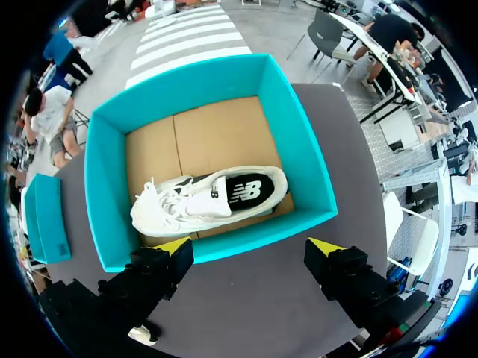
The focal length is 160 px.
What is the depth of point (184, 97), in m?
0.270
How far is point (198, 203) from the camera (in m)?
0.207
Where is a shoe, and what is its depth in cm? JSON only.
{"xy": [187, 204], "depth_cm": 21.1}
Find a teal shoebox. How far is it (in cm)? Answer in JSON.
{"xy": [225, 78], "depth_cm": 25.6}
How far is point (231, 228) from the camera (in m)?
0.304
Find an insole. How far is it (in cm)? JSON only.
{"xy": [248, 189], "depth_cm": 27.2}
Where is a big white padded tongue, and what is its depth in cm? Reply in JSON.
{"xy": [210, 201], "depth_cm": 20.3}
